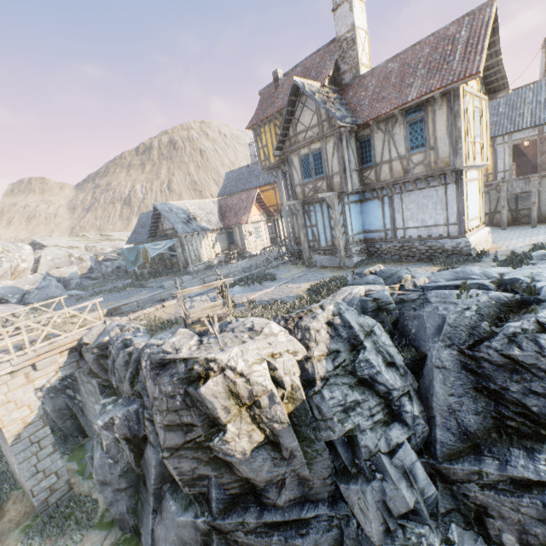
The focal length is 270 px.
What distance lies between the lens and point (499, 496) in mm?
6340

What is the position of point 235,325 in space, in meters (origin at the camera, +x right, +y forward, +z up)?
(-1.09, 8.00, -1.54)

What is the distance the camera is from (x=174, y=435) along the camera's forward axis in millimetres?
7559

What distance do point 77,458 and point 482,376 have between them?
1749 centimetres

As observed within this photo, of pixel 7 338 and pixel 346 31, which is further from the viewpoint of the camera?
pixel 346 31

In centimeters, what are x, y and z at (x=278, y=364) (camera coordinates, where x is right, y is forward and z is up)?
(14, 711, -239)

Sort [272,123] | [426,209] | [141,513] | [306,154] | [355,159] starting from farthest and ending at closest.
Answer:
[272,123], [306,154], [355,159], [426,209], [141,513]

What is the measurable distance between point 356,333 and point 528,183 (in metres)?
16.6

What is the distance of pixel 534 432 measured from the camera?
268 inches

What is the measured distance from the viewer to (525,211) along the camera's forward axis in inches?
699

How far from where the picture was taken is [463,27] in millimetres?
11094

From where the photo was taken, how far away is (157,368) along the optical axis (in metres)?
7.85

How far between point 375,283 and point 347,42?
13904mm

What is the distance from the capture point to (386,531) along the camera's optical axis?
6.39m

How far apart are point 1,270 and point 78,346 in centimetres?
2070

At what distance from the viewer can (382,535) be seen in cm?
637

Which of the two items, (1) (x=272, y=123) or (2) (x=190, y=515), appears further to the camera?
(1) (x=272, y=123)

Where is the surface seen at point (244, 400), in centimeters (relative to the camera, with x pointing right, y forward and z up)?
(-72, 688, -321)

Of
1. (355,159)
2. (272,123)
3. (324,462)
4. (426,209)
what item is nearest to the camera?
(324,462)

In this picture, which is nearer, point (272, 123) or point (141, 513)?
point (141, 513)

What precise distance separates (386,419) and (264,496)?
3839mm

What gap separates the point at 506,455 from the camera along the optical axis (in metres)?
6.66

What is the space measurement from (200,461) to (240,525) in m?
1.88
